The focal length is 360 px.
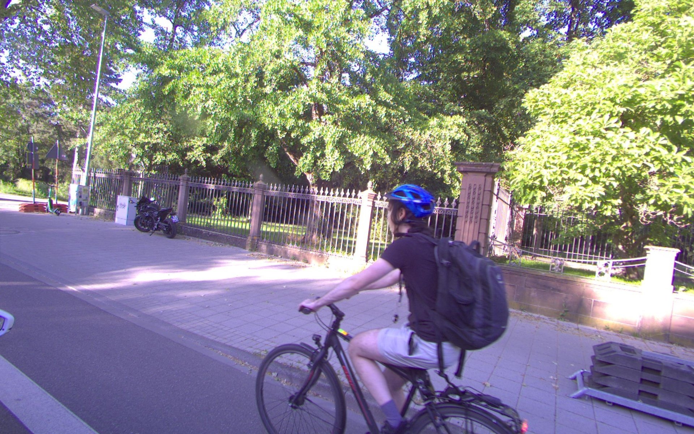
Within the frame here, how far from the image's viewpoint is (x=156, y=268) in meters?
7.40

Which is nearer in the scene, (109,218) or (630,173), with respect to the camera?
(630,173)

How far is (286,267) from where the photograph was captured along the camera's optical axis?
28.7ft

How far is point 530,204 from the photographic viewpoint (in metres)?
6.02

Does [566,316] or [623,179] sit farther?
[566,316]

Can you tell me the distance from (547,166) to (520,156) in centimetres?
109

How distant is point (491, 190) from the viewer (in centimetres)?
721

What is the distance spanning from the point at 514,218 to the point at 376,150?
7156 millimetres

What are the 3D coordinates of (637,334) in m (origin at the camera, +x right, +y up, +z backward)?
(4.82, -1.73, -5.95)

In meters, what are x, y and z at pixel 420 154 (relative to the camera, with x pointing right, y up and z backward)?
(2.13, 2.06, -10.53)

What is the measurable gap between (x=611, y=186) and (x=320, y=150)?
272 inches

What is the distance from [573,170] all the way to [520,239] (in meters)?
9.36

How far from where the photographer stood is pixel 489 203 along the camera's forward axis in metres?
7.21

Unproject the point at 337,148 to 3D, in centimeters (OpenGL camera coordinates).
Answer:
(-29, 194, -921)

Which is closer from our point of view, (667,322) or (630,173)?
(630,173)

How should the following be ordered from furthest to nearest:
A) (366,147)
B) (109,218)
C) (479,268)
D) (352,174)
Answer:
1. (352,174)
2. (109,218)
3. (366,147)
4. (479,268)

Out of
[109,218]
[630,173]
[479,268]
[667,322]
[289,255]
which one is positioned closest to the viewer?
[479,268]

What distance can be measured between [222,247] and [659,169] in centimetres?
1010

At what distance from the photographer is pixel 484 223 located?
23.8 ft

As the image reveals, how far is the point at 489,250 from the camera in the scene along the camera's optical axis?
1.72 meters

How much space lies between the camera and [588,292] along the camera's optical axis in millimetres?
6352

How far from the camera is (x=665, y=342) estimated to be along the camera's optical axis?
19.0 feet

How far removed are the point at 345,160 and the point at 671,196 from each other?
6.47 metres
